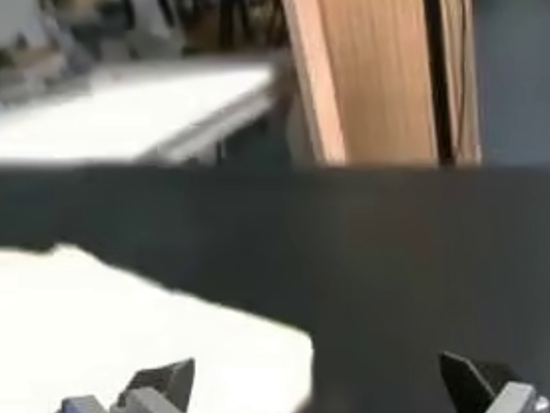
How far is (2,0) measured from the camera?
386.7 cm

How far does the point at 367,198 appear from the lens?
0.569 meters

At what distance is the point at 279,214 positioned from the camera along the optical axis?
579mm

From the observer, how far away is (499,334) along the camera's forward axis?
1.156 ft

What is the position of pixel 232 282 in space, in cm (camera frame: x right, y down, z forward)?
(-3.1, 5.5, 47.6)

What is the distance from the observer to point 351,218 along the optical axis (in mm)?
537

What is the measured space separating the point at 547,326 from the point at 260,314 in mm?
175

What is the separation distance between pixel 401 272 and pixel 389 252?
0.100 feet

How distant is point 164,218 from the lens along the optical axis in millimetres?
625

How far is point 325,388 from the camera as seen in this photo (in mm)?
343

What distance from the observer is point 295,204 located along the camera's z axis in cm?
59.1

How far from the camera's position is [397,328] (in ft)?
1.248

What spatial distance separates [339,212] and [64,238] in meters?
0.263

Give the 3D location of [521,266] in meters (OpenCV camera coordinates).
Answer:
(0.156, 0.038, 0.411)

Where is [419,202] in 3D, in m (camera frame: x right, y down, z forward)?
(0.119, -0.003, 0.537)

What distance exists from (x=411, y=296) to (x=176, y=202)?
12.48 inches

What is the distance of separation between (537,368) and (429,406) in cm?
5.8
